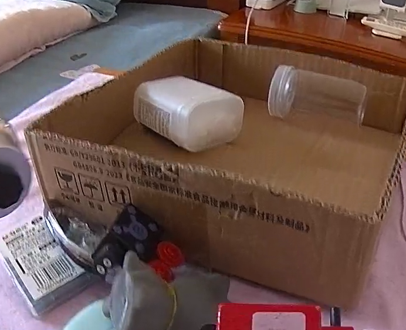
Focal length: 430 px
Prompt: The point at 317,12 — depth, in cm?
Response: The point at 317,12 sits about 112.2 cm away.

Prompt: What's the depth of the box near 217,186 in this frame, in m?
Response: Roughly 0.241 m from the viewpoint.

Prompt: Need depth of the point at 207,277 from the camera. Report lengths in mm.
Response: About 242 mm.

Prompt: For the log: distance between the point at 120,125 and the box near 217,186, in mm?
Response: It comes to 193 mm.

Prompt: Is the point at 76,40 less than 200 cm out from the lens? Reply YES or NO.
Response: YES

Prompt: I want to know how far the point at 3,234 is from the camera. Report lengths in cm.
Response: 32.6 cm from the camera.

